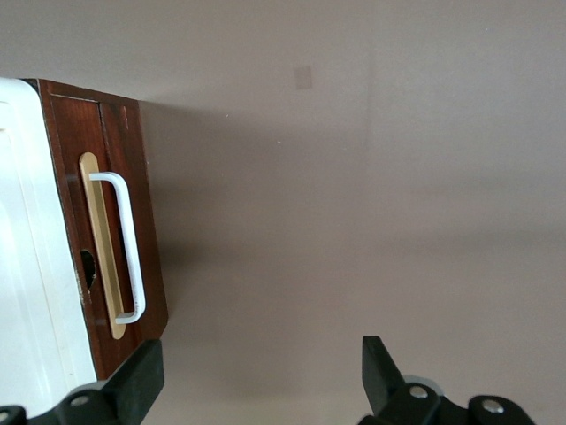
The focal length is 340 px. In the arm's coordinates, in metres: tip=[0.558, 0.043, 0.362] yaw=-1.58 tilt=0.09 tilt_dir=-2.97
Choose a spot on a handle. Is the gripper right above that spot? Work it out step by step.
Handle: at (128, 248)
Spot straight below the gripper: (271, 191)
Offset right in the image ≈ -0.157 m
Offset up in the image ≈ -0.034 m
Image right, in the arm's axes = (cos(yaw), sin(yaw)) = (cos(-1.58), sin(-1.58)) = (-0.009, -1.000)
Image up, in the arm's axes = (-sin(yaw), cos(yaw)) = (1.000, -0.009)
Move = offset right × image right + offset up × image up = -0.157 × (-0.009, -1.000) + (-0.034) × (1.000, -0.009) = (-0.033, 0.157) m
Target = tip + move = (0.558, 0.043) + (-0.033, 0.157) = (0.525, 0.200) m
Length of the move = √((-0.033)² + 0.157²) = 0.160 m
Lined up (within 0.02 m)? 0.160 ≥ 0.02, so no
